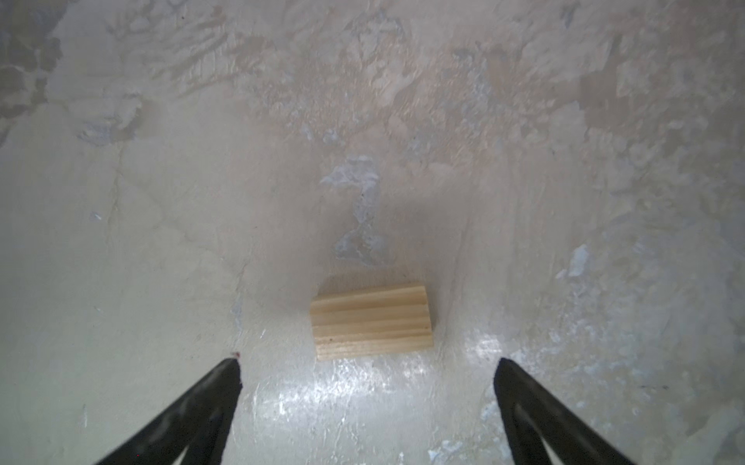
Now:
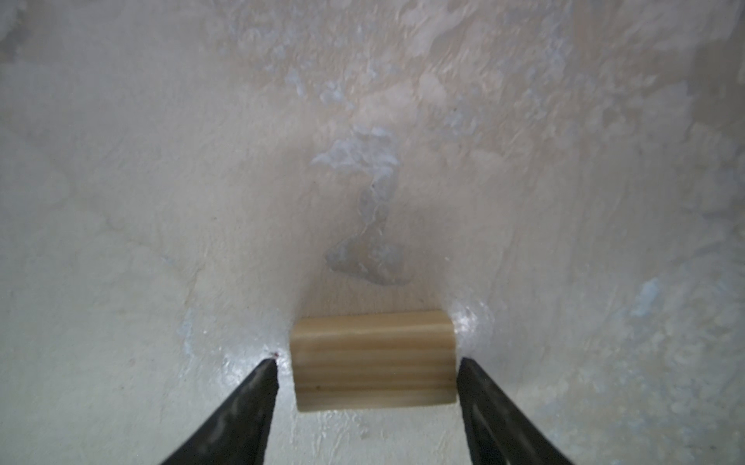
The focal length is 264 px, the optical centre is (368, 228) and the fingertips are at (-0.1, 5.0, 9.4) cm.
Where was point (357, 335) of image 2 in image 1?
[357, 298]
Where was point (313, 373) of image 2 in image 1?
[327, 329]
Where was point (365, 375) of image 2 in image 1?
[363, 326]
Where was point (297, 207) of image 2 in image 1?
[311, 215]
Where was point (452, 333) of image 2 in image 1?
[425, 292]
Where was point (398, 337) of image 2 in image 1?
[385, 297]
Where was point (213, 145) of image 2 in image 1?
[254, 178]
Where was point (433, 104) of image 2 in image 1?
[399, 135]
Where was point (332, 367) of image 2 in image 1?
[339, 322]
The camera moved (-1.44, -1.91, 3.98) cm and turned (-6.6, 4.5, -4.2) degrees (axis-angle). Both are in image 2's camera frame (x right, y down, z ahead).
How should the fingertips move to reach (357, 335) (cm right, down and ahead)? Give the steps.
In image 1: (357, 298)
Lens distortion: small
Without the rotation = (357, 298) rotated by (6.6, -4.5, 4.2) degrees = (333, 265)
Parallax in y = 265 - 335 = -70 px
Pixels from centre = 265 - 228 = 37 px
Depth = (focal length * move down - pixels from centre * move ahead) / parallax = (264 * (-1.91) - 37 * 3.98) / (-70) = (-504.24 - 147.26) / (-70) = -651.5 / (-70) = 9.3 cm
Right of the camera ≈ -0.4 cm
Down from the camera ≈ 3.5 cm
From the fingertips = (right, down, depth) - fingertips = (-0.4, 3.5, 9.3) - (-0.1, 5.0, 9.4) = (-0.3, -1.5, -0.1) cm
Would closing now pinch that exact spot? maybe
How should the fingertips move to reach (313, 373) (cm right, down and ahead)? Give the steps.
In image 1: (327, 329)
Lens distortion: small
Without the rotation = (327, 329) rotated by (6.6, -4.5, 4.2) degrees = (301, 293)
Parallax in y = 293 - 373 = -80 px
Pixels from centre = 293 - 228 = 65 px
Depth = (focal length * move down - pixels from centre * move ahead) / parallax = (264 * (-1.91) - 65 * 3.98) / (-80) = (-504.24 - 258.7) / (-80) = -762.94 / (-80) = 9.5 cm
Right of the camera ≈ -2.0 cm
Down from the camera ≈ 4.9 cm
From the fingertips = (right, down, depth) - fingertips = (-2.0, 4.9, 9.5) - (-0.1, 5.0, 9.4) = (-1.9, -0.1, 0.1) cm
Would closing now pinch that exact spot? yes
